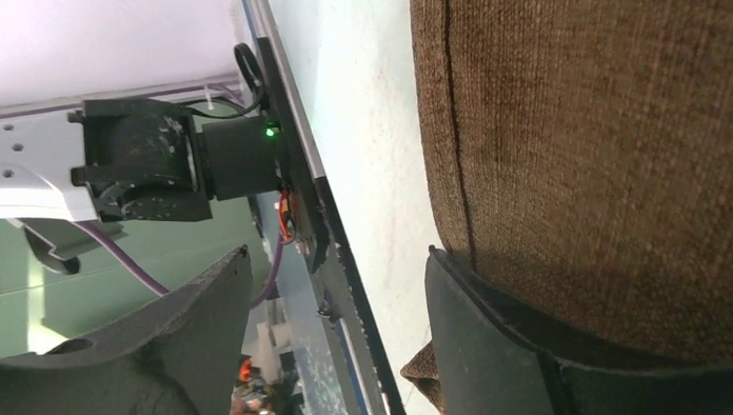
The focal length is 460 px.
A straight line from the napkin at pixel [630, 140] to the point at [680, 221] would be 0.014m long.
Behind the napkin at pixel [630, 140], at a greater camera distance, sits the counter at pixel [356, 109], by 0.131m.
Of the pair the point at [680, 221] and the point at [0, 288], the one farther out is the point at [0, 288].
